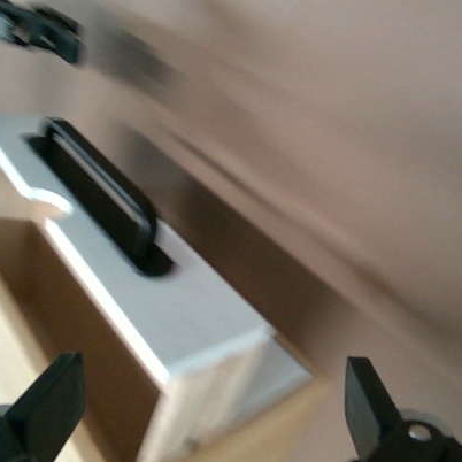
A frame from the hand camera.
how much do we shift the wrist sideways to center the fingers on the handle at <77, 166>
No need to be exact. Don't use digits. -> Five inches left
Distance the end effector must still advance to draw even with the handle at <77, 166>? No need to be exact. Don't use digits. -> Seven inches
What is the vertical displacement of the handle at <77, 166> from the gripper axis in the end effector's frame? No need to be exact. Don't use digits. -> Three inches up
